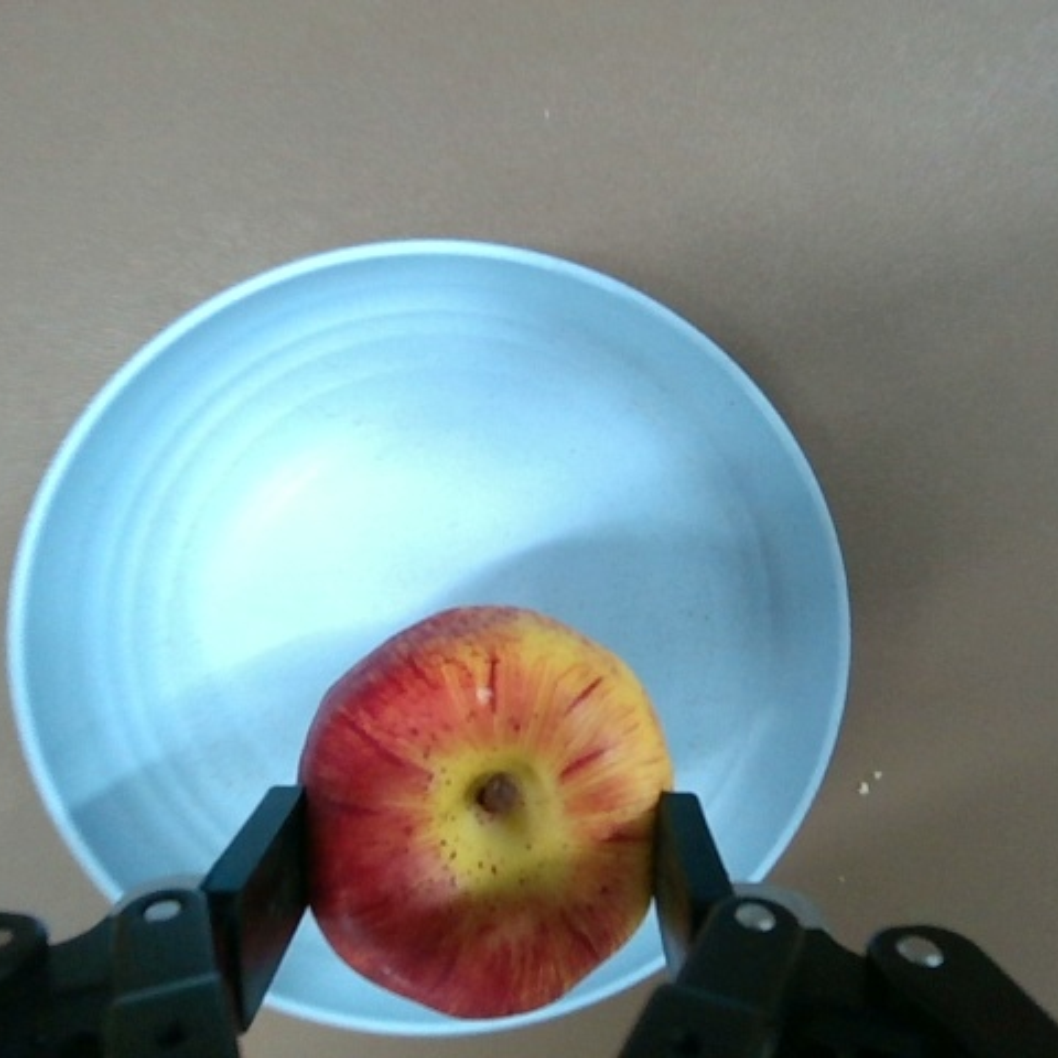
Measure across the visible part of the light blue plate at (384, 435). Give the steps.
Physical size ≈ 19.0 cm
Opposite edges: (13, 578), (837, 552)
Size in pixels = √((837 - 13)² + (578 - 552)²) = 824 px
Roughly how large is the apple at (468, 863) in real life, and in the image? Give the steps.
Physical size ≈ 6.7 cm
Opposite edges: (442, 1011), (515, 610)
Size in pixels = √((515 - 442)² + (1011 - 610)²) = 408 px
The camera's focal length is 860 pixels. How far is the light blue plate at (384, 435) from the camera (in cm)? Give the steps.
Depth = focal length × physical size / size in pixels = 860 × 19.0 / 824 = 19.8 cm
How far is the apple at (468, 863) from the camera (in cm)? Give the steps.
Depth = focal length × physical size / size in pixels = 860 × 6.7 / 408 = 14.1 cm
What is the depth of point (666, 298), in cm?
21.6
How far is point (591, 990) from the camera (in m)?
0.21
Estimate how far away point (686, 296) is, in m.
0.22
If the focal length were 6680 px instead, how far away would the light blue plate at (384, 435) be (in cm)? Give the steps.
Depth = focal length × physical size / size in pixels = 6680 × 19.0 / 824 = 154.0 cm
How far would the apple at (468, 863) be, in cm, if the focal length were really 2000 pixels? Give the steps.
Depth = focal length × physical size / size in pixels = 2000 × 6.7 / 408 = 32.8 cm
